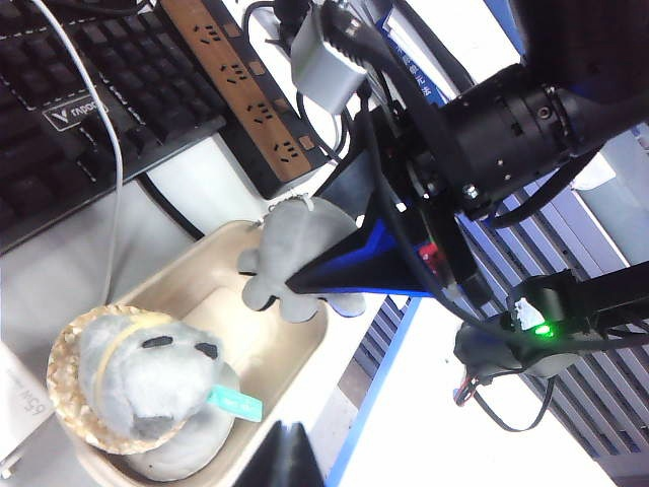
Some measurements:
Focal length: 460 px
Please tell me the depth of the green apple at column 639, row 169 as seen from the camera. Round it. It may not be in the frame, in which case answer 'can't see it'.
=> can't see it
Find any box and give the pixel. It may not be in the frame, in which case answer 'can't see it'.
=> column 204, row 274
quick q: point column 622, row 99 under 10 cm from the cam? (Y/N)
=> N
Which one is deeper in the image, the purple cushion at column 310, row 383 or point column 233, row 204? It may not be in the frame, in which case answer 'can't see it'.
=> can't see it
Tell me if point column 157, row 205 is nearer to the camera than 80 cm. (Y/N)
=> Y
